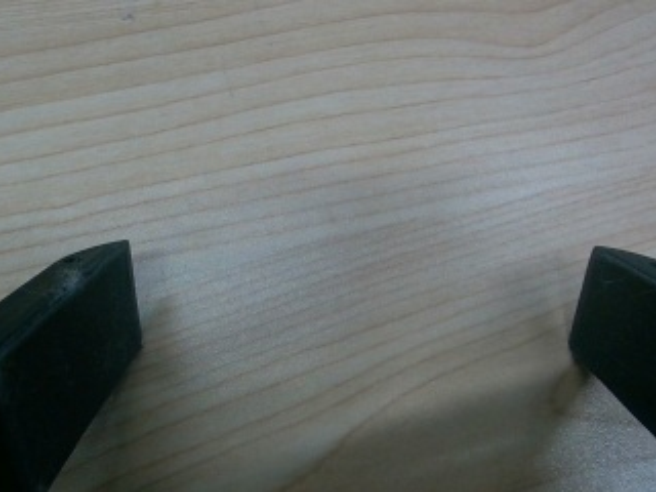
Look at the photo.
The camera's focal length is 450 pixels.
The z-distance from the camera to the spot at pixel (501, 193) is 12.1cm.
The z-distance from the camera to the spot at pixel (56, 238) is 11.1cm.
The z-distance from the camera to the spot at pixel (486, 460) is 9.5cm.
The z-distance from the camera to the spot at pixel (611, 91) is 13.6cm.
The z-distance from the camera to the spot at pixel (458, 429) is 9.7cm.
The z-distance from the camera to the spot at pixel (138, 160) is 12.1cm.
